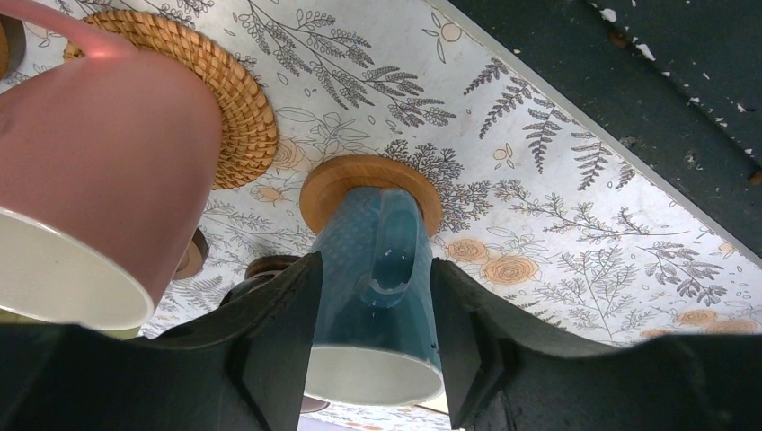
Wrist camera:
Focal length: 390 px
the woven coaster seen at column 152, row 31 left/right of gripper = left
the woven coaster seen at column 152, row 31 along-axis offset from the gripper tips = 8.9 cm
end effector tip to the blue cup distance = 0.7 cm
